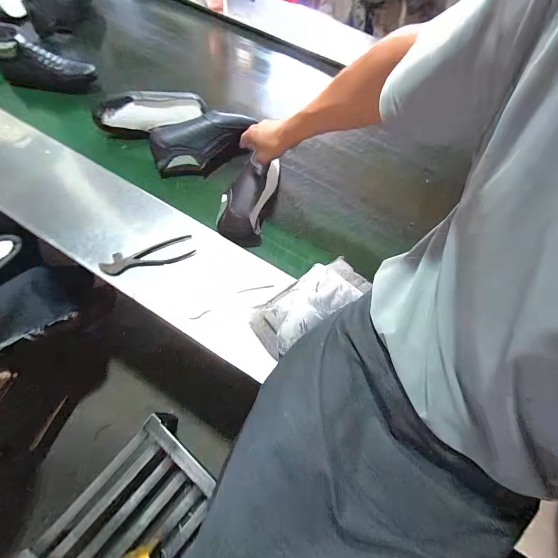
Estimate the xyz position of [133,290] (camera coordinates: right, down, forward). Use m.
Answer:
(-0.304, 0.023, 0.652)

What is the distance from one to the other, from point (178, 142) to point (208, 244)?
296 millimetres

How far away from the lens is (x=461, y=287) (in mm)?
299

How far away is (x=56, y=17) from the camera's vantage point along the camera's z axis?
3.346ft

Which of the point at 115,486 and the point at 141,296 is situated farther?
the point at 115,486

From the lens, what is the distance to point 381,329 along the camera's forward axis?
15.60 inches

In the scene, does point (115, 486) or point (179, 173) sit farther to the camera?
point (115, 486)

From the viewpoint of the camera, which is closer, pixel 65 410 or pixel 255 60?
pixel 255 60

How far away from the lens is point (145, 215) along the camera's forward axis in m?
0.715

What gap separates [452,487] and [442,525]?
4.7cm

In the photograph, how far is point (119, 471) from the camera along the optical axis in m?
0.941

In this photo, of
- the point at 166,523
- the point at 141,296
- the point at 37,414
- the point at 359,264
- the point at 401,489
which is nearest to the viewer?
the point at 401,489

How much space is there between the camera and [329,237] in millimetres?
780

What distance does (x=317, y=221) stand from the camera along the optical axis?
2.621 ft

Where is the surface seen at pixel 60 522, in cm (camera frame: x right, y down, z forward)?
(-61.5, 68.4, 87.7)

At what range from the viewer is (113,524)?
0.863m

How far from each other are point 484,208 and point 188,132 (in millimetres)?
732

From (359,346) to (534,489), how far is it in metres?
0.234

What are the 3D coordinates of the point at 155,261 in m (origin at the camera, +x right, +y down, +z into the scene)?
(-0.265, -0.039, 0.672)

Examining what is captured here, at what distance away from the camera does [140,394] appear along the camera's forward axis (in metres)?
1.379

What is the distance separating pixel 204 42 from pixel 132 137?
0.528m

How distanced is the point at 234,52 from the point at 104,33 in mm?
443

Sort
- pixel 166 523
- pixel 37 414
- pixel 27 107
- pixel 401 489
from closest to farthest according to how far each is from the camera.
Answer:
pixel 401 489, pixel 166 523, pixel 27 107, pixel 37 414
